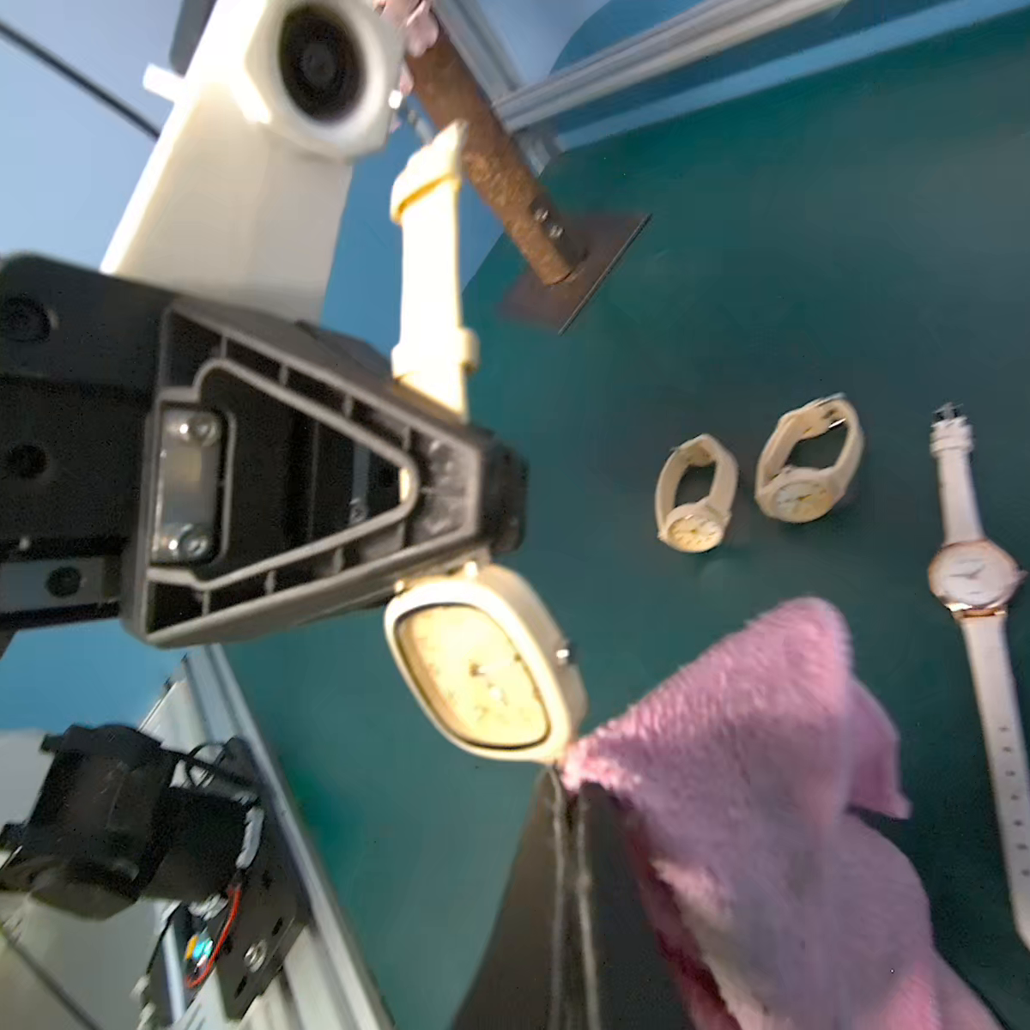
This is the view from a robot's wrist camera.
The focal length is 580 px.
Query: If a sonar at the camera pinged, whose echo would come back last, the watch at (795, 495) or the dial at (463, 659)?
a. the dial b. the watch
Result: b.
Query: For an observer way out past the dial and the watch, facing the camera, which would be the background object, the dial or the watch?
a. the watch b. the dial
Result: b.
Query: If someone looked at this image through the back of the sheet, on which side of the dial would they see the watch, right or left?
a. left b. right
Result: a.
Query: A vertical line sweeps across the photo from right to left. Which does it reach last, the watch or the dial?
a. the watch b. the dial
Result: b.
